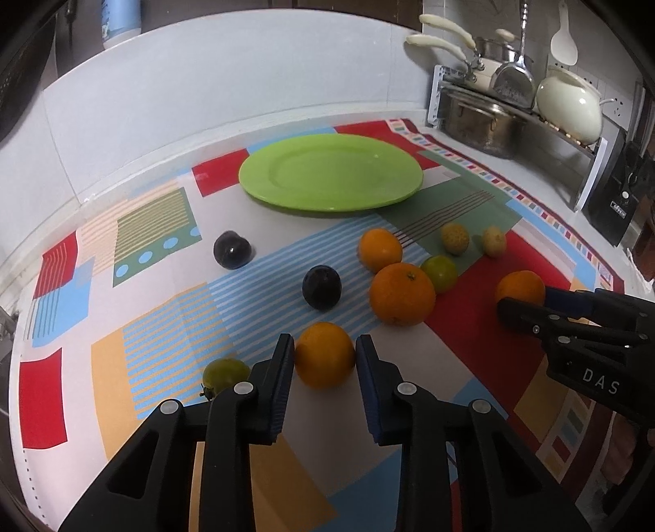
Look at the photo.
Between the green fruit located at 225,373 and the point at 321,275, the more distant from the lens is the point at 321,275.
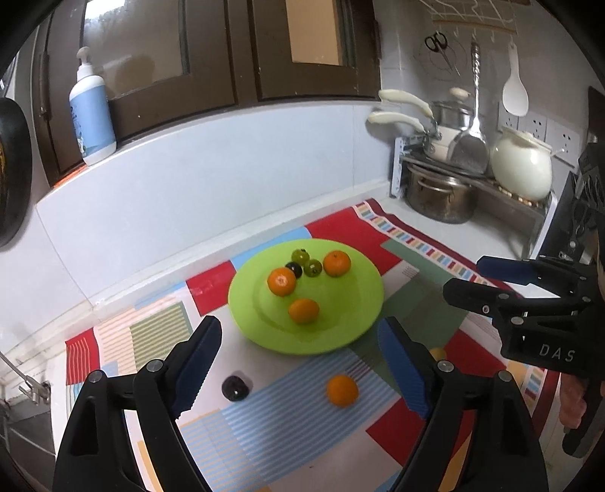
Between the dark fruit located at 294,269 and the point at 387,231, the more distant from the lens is the point at 387,231.
